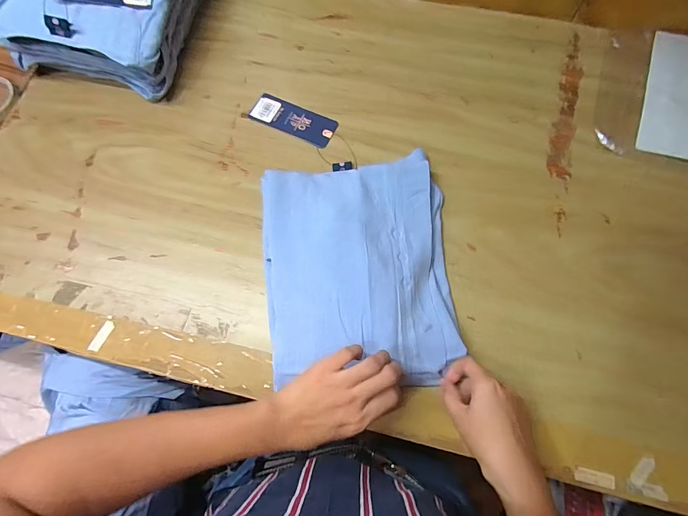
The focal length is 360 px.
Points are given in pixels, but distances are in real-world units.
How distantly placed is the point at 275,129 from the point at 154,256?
22.8 centimetres

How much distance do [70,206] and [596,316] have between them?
2.112 feet

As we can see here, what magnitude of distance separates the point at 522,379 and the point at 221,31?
0.625 metres

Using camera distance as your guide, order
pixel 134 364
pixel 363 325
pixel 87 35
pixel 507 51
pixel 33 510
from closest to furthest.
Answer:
1. pixel 33 510
2. pixel 363 325
3. pixel 134 364
4. pixel 87 35
5. pixel 507 51

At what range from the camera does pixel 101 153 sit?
0.493m

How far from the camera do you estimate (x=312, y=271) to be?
386 mm

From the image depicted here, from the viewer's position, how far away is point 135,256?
17.38 inches

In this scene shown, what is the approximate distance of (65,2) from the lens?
0.453 m

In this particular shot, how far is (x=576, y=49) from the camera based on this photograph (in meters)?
0.520

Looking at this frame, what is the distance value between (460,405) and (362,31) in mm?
526

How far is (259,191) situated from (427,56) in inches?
12.04

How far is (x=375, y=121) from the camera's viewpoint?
492 millimetres

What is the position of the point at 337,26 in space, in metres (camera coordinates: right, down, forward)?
(-0.009, -0.352, 0.553)

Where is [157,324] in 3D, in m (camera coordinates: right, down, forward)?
(-0.211, 0.075, 0.411)

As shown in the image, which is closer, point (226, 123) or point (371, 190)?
point (371, 190)

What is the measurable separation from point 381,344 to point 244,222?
22.8 centimetres

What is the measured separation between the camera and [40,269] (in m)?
0.432

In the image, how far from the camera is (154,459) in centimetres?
26.3

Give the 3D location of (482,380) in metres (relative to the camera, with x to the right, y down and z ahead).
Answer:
(0.125, 0.110, 0.327)

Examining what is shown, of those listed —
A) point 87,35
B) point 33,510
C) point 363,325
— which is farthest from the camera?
point 87,35

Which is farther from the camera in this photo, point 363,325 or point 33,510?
point 363,325

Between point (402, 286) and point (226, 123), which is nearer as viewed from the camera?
point (402, 286)

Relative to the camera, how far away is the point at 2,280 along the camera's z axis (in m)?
0.430
